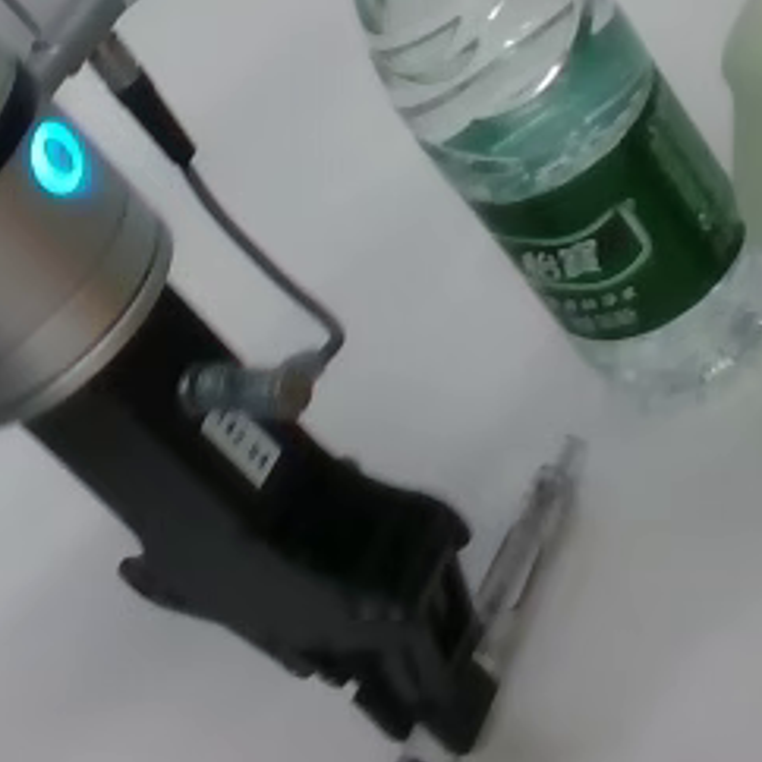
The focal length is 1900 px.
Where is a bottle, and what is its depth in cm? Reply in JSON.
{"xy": [549, 152], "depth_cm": 44.8}
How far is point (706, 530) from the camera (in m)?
0.460
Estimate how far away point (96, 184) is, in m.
0.365
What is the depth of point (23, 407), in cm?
35.9
